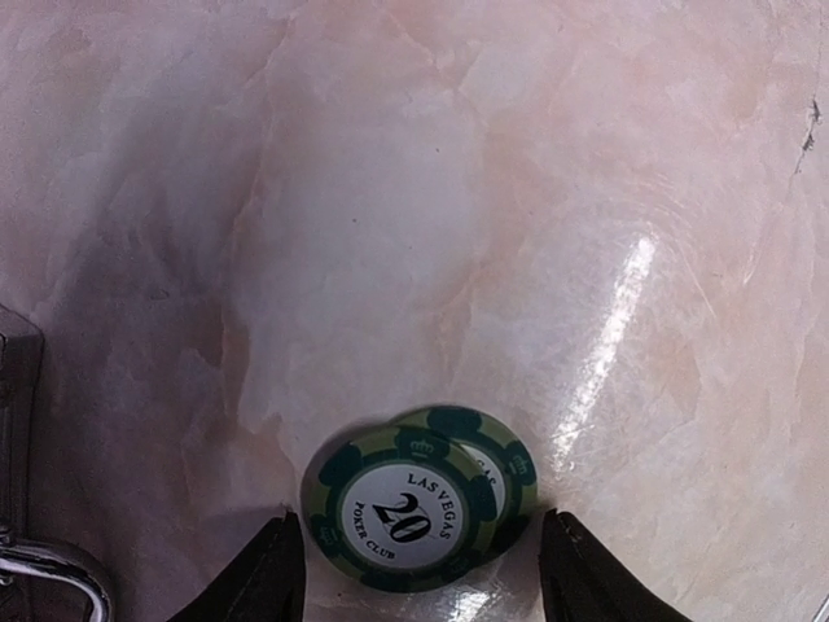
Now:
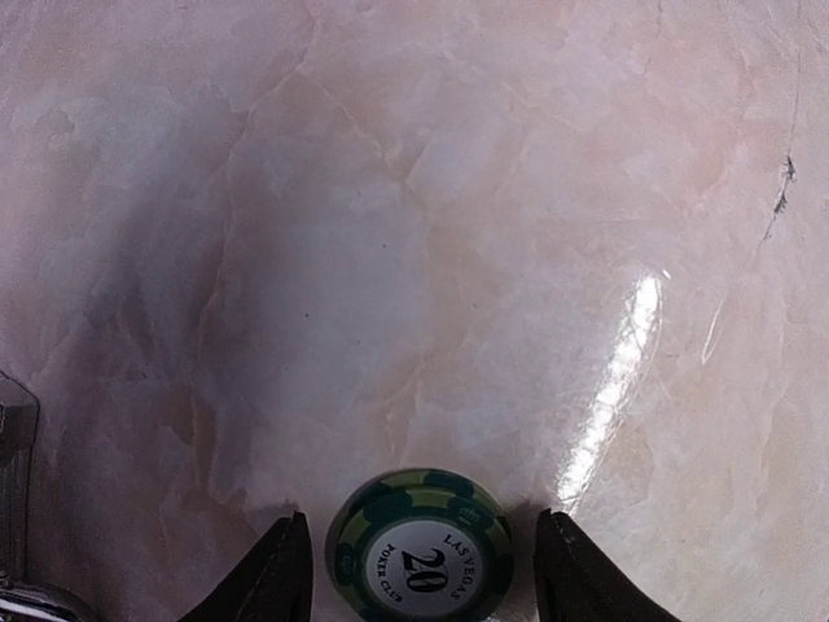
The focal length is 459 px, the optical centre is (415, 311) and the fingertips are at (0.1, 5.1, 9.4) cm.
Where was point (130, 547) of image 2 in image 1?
[145, 490]
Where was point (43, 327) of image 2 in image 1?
[51, 249]
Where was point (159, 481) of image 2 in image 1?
[181, 412]
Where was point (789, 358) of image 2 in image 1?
[818, 288]
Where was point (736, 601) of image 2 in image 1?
[770, 533]
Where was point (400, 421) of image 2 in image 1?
[455, 332]
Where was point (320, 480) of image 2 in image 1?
[366, 398]
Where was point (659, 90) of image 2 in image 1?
[697, 24]
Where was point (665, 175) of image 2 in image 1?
[705, 103]
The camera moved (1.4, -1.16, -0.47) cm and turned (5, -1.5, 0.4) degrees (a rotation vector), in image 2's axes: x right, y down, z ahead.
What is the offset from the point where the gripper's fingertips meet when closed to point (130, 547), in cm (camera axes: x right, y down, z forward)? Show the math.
Same point in image 1: (145, 490)
Lens distortion: too large to triangulate
Estimated depth ≈ 9.9 cm
Right of the camera ≈ -8.0 cm
Down from the camera ≈ 6.6 cm
Offset = (right, down, depth) − fingertips = (-8.0, 6.6, 9.9) − (0.1, 5.1, 9.4) = (-8.1, 1.5, 0.5) cm
If I closed now, would that point be between the fingertips? no
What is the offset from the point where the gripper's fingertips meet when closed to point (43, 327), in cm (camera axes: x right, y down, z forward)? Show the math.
Same point in image 1: (51, 249)
Lens distortion: too large to triangulate
Estimated depth ≈ 10.3 cm
Right of the camera ≈ -10.9 cm
Down from the camera ≈ 0.5 cm
Offset = (right, down, depth) − fingertips = (-10.9, 0.5, 10.3) − (0.1, 5.1, 9.4) = (-11.0, -4.6, 0.9) cm
If I closed now, would that point be between the fingertips? no
